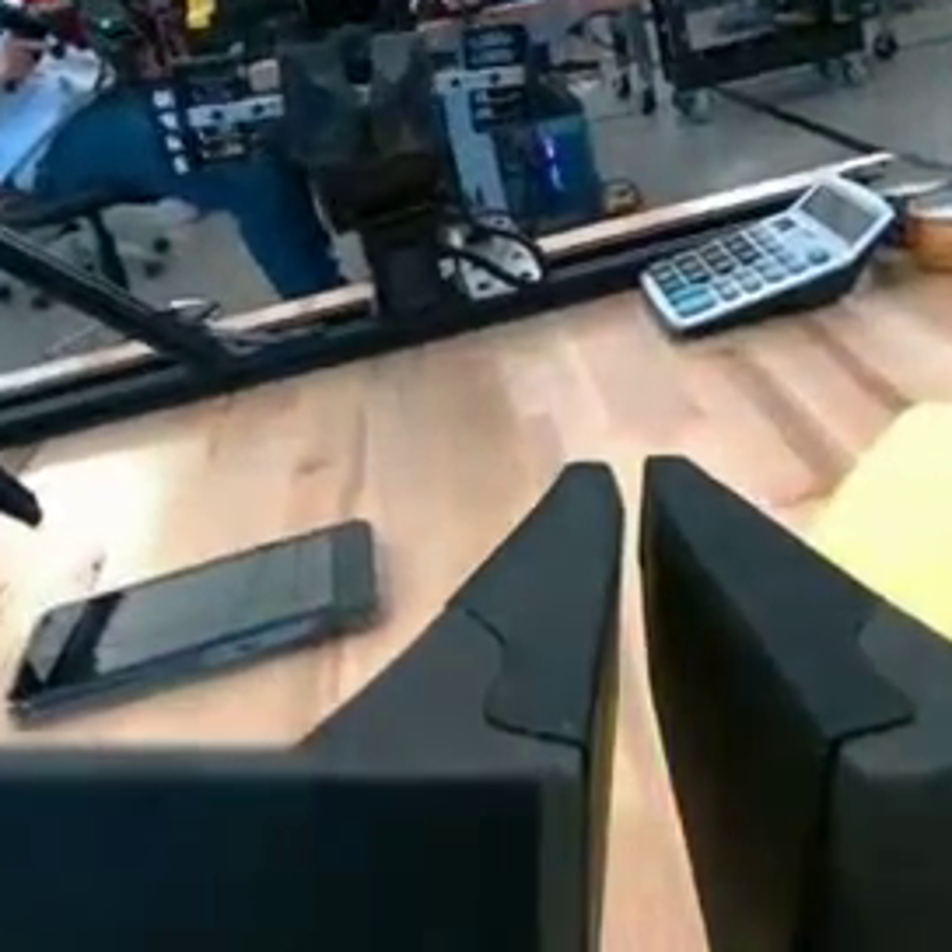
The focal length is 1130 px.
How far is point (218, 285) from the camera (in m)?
3.292
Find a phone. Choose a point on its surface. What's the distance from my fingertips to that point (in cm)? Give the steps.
Where the fingertips would meet: pixel (644, 519), depth ~ 10.9 cm
Phone: pixel (274, 600), depth ~ 47.1 cm
Forward = object depth - fingertip depth = 47.1 - 10.9 = 36.2 cm
Right of the fingertips ~ -11.9 cm
Down from the fingertips ~ 9.6 cm
Distance = sqrt(forward**2 + right**2 + down**2) = sqrt(36.2**2 + (-11.9)**2 + 9.6**2) = 39.3 cm
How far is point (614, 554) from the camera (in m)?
0.084
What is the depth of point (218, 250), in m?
3.688
